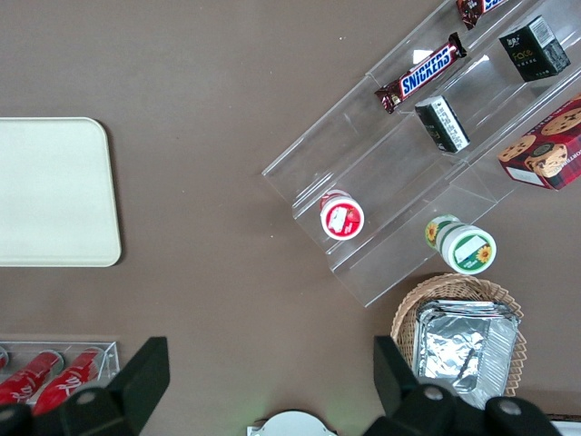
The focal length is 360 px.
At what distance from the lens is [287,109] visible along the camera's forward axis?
0.565 metres

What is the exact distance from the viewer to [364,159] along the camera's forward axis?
1.890ft

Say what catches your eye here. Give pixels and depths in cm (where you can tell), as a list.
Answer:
- tray [54,191]
- stepped stand [398,182]: 59.1 cm
- foil basket [463,341]: 57.9 cm

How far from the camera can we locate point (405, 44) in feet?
1.755

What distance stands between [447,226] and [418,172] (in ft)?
0.644

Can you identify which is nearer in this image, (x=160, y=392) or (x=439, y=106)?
(x=160, y=392)

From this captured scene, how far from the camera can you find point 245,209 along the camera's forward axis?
607mm

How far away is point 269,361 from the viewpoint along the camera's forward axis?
67.9cm

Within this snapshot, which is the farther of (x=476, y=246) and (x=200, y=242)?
(x=200, y=242)

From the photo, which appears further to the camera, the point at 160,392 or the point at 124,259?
the point at 124,259

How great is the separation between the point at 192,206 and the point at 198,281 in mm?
137

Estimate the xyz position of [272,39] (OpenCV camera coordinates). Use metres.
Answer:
(-0.035, -0.262, 0.539)

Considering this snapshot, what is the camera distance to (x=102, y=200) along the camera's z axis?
611 mm

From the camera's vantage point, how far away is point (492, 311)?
1.865ft

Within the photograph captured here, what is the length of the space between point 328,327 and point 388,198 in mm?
258

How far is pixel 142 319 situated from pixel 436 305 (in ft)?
1.699

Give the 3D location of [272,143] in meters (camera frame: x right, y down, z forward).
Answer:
(-0.037, -0.115, 0.579)

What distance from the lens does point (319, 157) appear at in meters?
0.581
